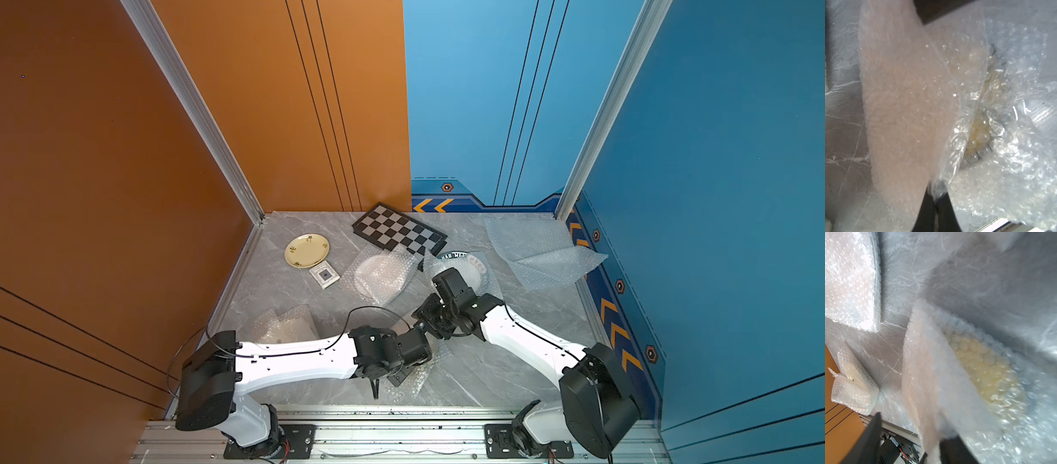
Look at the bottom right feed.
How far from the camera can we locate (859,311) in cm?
17.9

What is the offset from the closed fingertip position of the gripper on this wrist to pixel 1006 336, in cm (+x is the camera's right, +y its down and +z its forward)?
(8.5, -6.0, 5.7)

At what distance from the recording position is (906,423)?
13.50 inches

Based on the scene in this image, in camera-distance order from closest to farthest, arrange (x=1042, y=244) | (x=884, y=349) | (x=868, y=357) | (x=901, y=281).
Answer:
(x=1042, y=244) < (x=901, y=281) < (x=884, y=349) < (x=868, y=357)

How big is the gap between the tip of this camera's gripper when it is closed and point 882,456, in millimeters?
419

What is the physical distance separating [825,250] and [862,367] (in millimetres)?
267

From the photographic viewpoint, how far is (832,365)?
528 millimetres

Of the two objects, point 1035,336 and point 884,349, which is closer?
point 1035,336

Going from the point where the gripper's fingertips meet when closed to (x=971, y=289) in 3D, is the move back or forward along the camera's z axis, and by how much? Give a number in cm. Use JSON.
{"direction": "forward", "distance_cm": 5.2}

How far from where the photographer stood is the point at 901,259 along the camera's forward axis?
0.537 feet

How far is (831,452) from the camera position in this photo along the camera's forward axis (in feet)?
1.58

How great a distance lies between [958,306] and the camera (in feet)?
0.52

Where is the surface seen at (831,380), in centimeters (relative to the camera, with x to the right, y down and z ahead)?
(-51.7, 14.8, 51.9)

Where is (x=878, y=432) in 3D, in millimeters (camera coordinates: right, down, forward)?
(-40, 52, 79)

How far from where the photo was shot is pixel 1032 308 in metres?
0.13

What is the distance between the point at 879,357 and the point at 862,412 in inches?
7.89

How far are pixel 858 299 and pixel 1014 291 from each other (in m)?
0.20

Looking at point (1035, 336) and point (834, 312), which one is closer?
point (1035, 336)

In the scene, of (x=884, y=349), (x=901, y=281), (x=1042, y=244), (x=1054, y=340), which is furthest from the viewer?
(x=884, y=349)

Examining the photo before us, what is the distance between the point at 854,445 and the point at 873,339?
0.24 m

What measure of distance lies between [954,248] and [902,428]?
41.4cm

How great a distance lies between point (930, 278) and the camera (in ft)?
0.52

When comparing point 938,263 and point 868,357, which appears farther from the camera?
point 868,357

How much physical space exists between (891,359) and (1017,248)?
0.24 meters

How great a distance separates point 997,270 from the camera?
0.429ft

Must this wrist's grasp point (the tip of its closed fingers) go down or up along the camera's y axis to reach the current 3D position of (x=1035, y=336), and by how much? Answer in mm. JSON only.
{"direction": "up", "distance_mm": 59}

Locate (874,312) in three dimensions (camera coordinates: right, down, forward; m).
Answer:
(-0.102, -0.051, 0.180)
